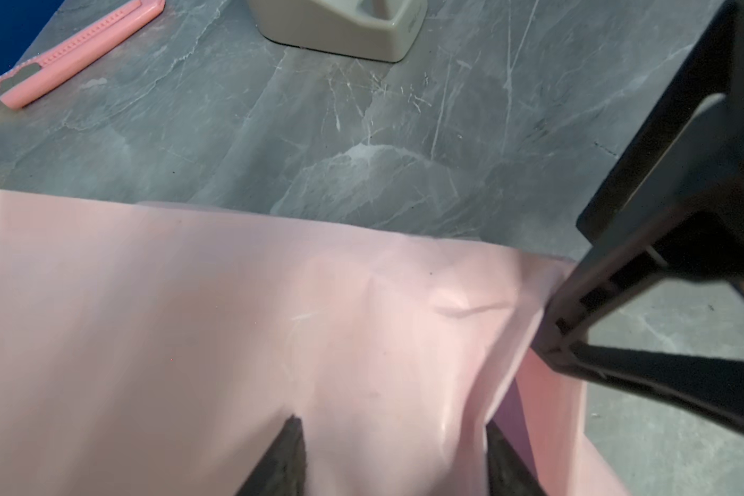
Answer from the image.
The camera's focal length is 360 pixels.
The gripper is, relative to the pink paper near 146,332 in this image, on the right.
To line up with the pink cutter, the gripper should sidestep left.
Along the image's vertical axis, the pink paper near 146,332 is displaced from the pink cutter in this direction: down.
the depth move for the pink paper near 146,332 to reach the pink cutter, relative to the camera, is farther
